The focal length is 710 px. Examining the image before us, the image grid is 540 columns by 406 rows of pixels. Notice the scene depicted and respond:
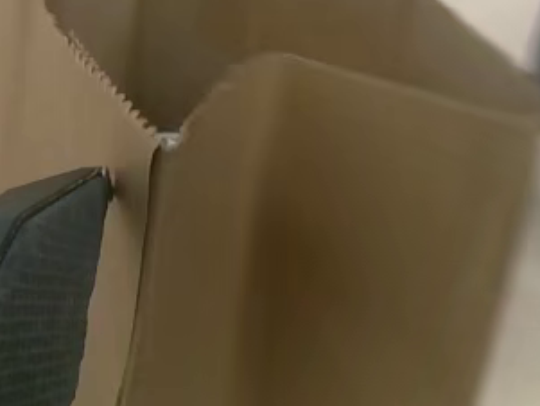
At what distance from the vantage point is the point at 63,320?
0.082 metres

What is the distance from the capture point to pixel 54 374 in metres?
0.078

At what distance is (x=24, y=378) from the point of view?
0.233 ft

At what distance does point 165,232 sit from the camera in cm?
10.1

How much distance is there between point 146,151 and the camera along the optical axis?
0.313 ft

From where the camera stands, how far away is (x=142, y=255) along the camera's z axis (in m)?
0.102

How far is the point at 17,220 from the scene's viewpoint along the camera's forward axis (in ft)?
0.245

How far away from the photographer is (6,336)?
6.8cm

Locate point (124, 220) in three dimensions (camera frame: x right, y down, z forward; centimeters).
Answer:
(-2.0, 0.2, 10.1)

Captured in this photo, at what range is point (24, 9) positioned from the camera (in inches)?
4.98
